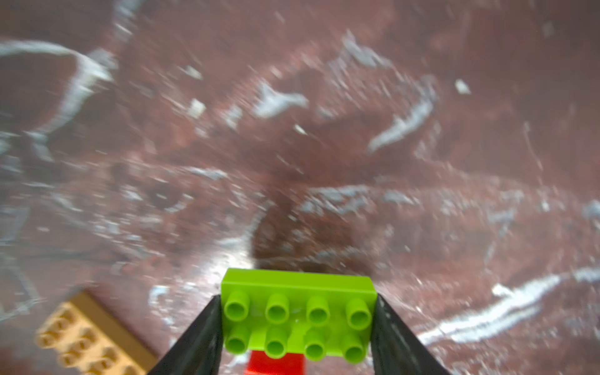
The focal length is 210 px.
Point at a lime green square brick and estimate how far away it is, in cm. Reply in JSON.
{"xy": [307, 314], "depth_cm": 8.2}
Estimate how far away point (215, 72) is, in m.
0.101
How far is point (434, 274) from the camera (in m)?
0.113
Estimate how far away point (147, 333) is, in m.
0.133
